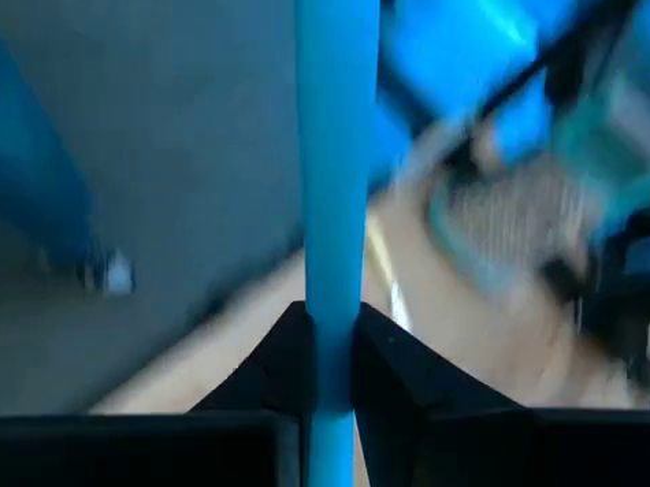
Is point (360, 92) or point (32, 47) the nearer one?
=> point (360, 92)
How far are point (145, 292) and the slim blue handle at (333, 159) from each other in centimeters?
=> 124.4
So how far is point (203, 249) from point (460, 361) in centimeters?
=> 96.6
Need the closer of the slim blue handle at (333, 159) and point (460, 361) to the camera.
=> slim blue handle at (333, 159)
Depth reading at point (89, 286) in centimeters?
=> 115.1
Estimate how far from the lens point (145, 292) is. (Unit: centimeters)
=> 121.4
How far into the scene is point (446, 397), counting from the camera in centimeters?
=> 6.3
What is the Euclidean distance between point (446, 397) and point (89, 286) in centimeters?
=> 127.2
